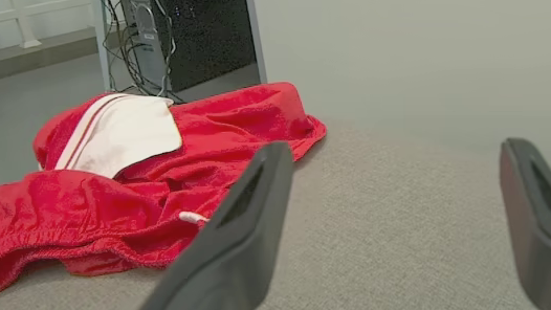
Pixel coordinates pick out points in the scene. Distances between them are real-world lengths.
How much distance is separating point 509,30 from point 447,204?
0.386m

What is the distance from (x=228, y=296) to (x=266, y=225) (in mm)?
14

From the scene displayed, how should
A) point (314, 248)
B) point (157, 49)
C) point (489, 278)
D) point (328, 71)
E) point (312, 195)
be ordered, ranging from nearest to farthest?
point (489, 278)
point (314, 248)
point (312, 195)
point (328, 71)
point (157, 49)

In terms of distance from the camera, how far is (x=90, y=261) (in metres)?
0.404

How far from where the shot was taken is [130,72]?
196.7 centimetres

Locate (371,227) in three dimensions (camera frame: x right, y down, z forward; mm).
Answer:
(72, 55, 387)

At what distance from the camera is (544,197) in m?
0.084

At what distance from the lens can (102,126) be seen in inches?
20.03

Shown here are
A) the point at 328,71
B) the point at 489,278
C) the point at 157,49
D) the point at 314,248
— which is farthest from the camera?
the point at 157,49

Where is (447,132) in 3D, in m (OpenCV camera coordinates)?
(0.281, -0.035, 0.814)

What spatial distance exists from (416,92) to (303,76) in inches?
10.90

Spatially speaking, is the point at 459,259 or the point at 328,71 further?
the point at 328,71

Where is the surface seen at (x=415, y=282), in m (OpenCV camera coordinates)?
(0.088, 0.081, 0.322)

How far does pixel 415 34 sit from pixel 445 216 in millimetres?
478

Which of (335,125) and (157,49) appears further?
(157,49)

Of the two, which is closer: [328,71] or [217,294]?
[217,294]

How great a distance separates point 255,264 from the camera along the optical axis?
0.086 meters

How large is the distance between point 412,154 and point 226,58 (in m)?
1.702

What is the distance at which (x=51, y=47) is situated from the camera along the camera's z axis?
8.195 ft

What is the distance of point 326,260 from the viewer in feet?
1.184

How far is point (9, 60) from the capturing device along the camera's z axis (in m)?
2.402

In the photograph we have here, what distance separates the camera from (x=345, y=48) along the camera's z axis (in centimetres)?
92.0

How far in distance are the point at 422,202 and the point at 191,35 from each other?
5.471ft
